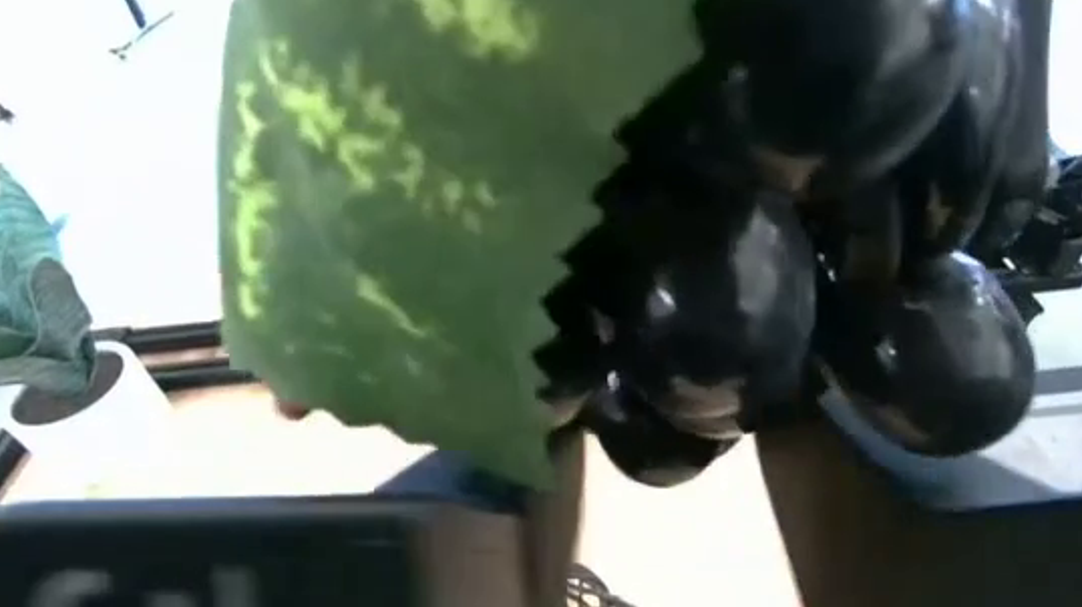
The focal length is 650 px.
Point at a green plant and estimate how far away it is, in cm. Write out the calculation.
Location: (25, 346)
Endpoints: (25, 189), (25, 384)
Apparent span = 384 - 189 = 195 px
Physical span ~ 14.8 cm
Distance from the camera = focal length * physical span / apparent span = 650 * 14.8 / 195 = 49.3 cm
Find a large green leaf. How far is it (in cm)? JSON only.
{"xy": [463, 25], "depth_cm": 4.8}
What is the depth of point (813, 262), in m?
0.063
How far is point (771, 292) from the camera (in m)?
0.061
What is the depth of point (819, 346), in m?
0.069
